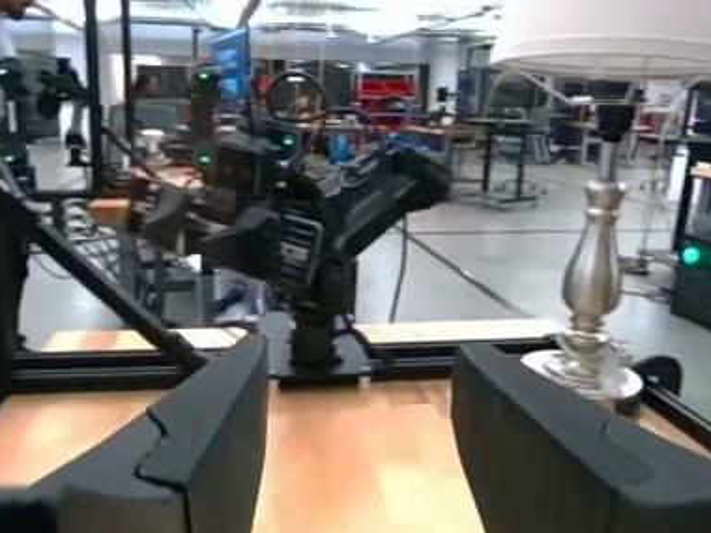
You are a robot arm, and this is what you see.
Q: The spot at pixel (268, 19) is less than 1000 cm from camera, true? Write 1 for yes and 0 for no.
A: 1
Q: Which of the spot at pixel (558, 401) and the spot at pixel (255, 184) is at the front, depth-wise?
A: spot at pixel (558, 401)
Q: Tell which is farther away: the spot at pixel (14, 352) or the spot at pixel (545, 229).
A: spot at pixel (545, 229)
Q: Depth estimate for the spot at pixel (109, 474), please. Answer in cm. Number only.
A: 5.9
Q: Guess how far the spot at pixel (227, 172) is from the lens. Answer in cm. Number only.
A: 53.9
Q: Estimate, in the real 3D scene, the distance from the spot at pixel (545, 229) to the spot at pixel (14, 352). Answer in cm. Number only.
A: 523.3
